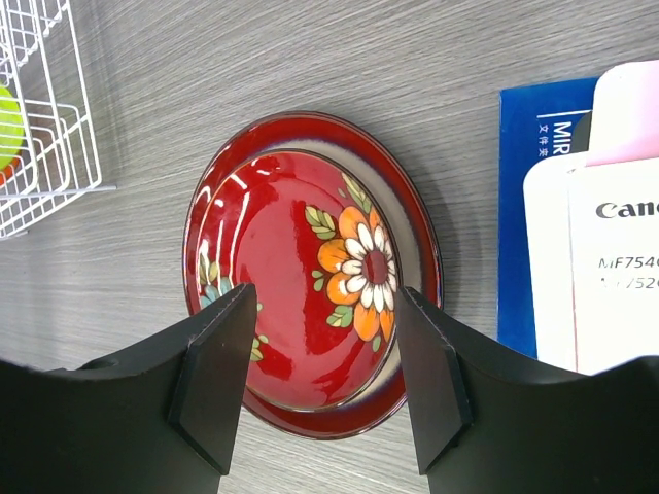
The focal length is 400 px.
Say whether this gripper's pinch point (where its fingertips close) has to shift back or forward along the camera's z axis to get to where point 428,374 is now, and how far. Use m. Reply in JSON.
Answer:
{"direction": "back", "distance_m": 0.050}

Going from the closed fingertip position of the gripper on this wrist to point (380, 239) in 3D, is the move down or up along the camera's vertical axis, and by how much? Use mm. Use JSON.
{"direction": "up", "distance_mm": 22}

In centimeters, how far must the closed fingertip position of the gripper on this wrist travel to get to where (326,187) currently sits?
9.4

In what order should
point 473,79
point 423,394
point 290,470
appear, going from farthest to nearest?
point 290,470
point 473,79
point 423,394

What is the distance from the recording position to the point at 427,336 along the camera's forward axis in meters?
0.100

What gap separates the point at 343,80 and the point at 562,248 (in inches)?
6.09

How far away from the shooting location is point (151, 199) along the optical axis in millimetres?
361

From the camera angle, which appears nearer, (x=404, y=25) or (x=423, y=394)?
(x=423, y=394)

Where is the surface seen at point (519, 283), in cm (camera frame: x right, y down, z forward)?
(8.6, 1.7, 18.3)

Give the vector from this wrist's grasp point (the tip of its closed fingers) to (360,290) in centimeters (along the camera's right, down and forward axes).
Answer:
(1.9, 0.7, 7.4)

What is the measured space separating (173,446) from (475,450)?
0.054 meters

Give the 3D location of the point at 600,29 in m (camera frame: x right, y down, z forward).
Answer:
(0.116, -0.093, 0.171)

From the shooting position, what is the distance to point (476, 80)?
0.660ft

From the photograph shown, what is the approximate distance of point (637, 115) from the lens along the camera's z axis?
6.12 inches

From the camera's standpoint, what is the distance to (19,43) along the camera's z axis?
49.2cm

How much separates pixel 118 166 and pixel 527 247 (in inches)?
14.53

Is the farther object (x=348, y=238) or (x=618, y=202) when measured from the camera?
(x=348, y=238)

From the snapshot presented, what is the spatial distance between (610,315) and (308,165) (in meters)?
0.162

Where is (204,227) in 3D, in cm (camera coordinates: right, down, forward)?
(-9.0, -1.3, 28.6)

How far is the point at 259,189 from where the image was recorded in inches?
10.23

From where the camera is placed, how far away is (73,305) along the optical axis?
1.513 ft

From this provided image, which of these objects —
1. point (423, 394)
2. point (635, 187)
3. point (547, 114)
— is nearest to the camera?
point (423, 394)

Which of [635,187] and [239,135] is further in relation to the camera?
[239,135]

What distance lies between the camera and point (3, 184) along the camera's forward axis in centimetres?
52.4

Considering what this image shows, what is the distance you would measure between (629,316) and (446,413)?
11.7 cm

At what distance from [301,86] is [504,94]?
13.1 centimetres

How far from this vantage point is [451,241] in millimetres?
214
